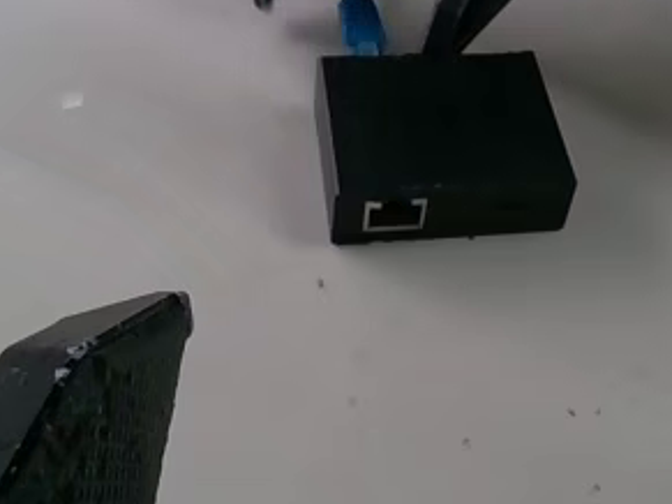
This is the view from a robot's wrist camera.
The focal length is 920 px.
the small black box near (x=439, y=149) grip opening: 5.3 centimeters
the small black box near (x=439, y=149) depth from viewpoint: 20.2 centimeters
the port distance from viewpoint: 19.7 centimeters
